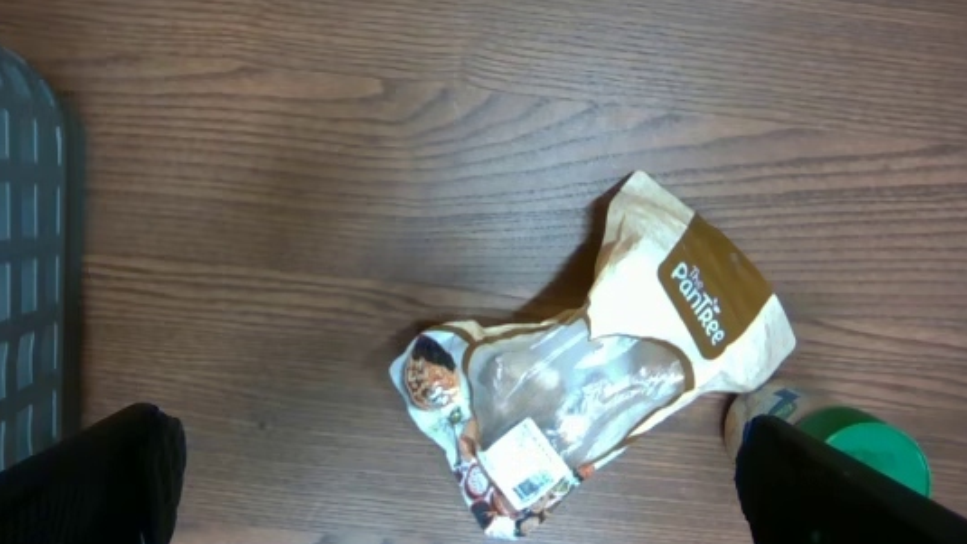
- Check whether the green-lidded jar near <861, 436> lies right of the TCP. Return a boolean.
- true
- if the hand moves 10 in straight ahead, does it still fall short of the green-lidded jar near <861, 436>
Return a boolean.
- false
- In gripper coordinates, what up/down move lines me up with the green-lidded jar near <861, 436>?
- down by 5.9 in
